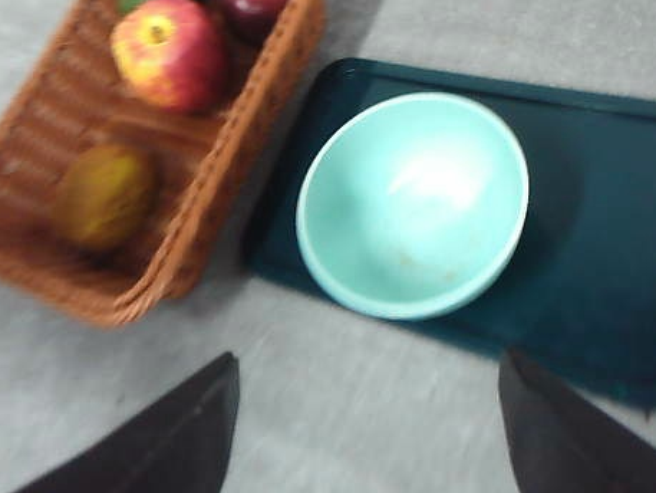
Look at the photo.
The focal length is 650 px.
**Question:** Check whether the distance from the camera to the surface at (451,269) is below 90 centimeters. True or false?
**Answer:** true

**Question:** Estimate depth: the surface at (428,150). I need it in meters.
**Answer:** 0.369 meters

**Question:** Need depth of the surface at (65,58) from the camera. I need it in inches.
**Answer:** 18.5 inches

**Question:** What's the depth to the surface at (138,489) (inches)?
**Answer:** 3.3 inches

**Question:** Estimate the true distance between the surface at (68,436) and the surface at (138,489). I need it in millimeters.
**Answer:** 375 millimeters

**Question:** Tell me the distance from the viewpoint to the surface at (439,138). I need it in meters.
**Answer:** 0.360 meters

